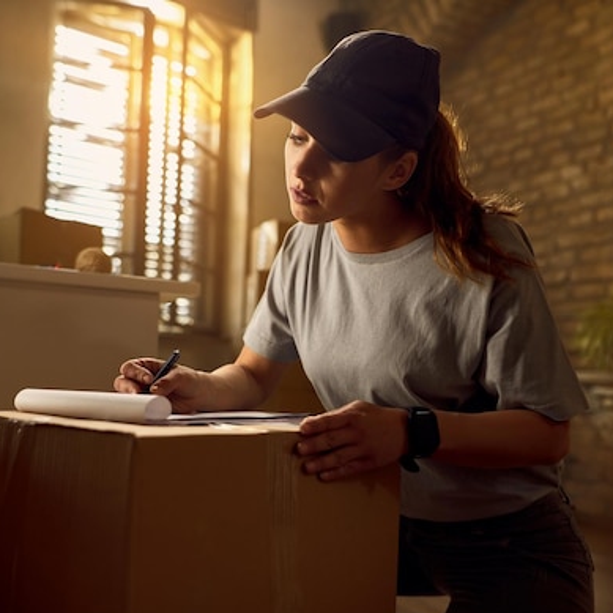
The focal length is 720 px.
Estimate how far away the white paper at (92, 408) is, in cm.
63.6
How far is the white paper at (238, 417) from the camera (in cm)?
74.5
